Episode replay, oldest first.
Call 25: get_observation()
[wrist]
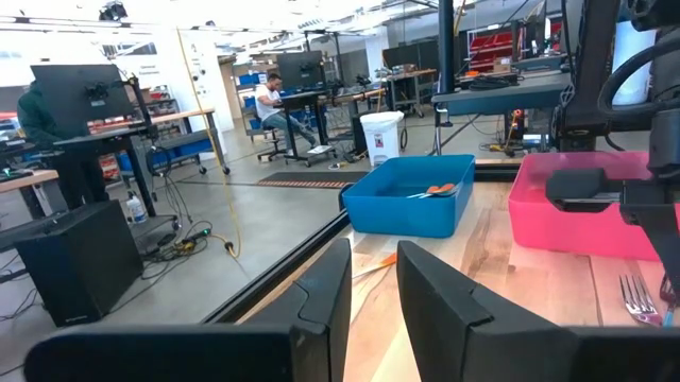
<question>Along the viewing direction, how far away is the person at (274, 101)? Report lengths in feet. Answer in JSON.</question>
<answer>{"result_ft": 15.5}</answer>
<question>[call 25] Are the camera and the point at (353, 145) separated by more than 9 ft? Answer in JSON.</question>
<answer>{"result": true}</answer>
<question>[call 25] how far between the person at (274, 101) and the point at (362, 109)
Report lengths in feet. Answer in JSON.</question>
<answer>{"result_ft": 4.8}</answer>
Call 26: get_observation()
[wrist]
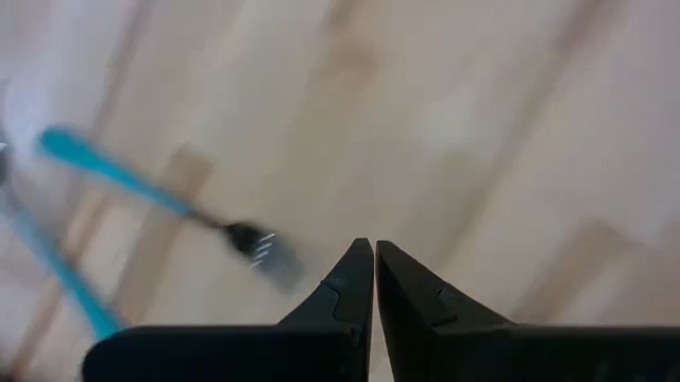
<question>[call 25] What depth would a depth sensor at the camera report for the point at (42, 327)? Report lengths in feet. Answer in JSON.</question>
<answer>{"result_ft": 6.9}</answer>
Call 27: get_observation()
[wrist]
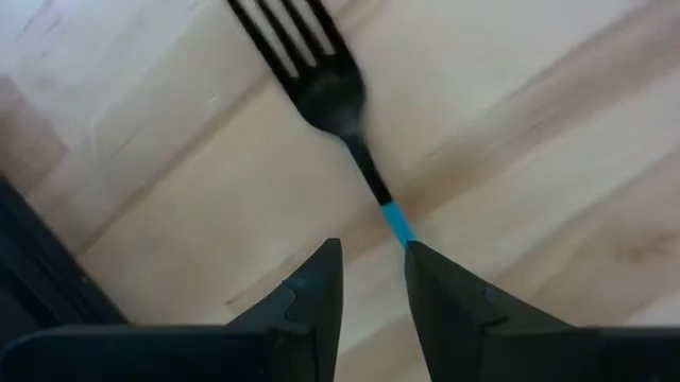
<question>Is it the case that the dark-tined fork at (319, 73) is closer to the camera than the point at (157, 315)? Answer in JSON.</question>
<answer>{"result": true}</answer>
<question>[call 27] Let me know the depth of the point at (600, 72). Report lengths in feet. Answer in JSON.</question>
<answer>{"result_ft": 0.3}</answer>
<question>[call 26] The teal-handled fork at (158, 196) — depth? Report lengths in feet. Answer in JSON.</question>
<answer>{"result_ft": 0.7}</answer>
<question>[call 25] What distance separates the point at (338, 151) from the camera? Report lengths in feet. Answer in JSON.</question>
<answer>{"result_ft": 16.8}</answer>
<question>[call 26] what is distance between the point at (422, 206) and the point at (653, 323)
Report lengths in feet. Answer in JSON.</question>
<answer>{"result_ft": 0.5}</answer>
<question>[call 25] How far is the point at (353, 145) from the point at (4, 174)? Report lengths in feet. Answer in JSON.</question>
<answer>{"result_ft": 12.1}</answer>
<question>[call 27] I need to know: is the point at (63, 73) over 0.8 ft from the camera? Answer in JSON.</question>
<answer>{"result": false}</answer>
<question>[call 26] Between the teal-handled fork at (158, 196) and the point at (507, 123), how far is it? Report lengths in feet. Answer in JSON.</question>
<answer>{"result_ft": 0.7}</answer>
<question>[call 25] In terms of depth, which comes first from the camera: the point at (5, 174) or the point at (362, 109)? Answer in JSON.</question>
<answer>{"result": "point at (5, 174)"}</answer>
